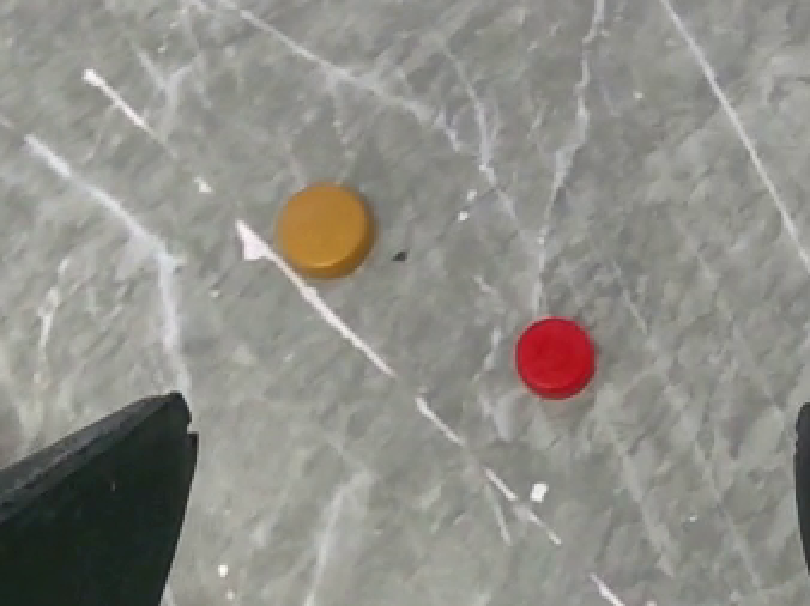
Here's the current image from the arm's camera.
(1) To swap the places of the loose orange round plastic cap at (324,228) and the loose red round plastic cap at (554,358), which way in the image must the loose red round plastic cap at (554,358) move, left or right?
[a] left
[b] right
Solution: [a] left
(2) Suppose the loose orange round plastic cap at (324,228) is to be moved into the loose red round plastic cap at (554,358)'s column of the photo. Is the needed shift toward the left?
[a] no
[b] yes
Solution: [a] no
